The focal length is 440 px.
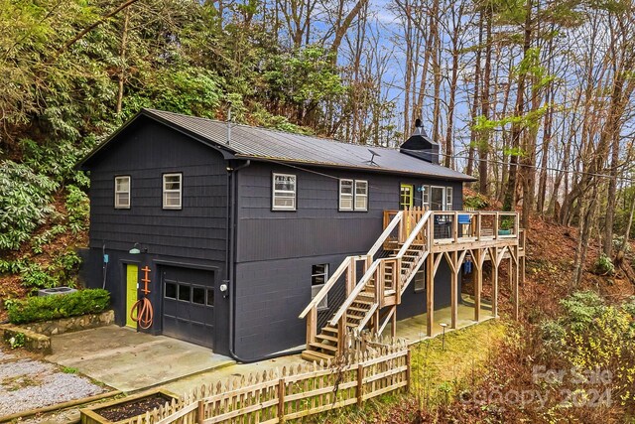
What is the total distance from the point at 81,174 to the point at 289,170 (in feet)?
31.2

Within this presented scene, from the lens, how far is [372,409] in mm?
8016

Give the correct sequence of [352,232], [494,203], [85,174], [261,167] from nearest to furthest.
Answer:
[261,167] → [352,232] → [85,174] → [494,203]

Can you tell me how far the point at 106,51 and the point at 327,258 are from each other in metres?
13.0

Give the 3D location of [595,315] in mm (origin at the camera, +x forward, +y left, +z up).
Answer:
(13195, -8317, -3084)

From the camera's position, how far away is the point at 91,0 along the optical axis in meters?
17.6

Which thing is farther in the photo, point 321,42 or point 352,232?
point 321,42

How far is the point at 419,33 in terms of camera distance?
2944 cm

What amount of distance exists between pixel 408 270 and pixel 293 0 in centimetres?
2307

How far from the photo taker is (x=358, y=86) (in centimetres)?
3012

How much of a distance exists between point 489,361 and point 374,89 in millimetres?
23734

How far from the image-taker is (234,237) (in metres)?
10.0

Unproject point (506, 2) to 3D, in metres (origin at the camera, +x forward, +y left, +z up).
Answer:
(17.48, -7.48, 8.29)

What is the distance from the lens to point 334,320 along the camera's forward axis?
32.9 feet

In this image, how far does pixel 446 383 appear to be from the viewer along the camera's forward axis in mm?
9102

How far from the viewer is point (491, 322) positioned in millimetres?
14812

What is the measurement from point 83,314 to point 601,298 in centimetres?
1671

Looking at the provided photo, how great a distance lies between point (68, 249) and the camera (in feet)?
46.7

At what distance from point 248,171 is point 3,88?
7.39 meters

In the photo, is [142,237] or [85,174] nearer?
[142,237]

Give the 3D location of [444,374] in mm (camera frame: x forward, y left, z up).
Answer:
(9867, -2827, -3636)

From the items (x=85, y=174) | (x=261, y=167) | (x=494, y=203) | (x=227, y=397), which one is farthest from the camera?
(x=494, y=203)

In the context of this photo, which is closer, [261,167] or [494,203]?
[261,167]
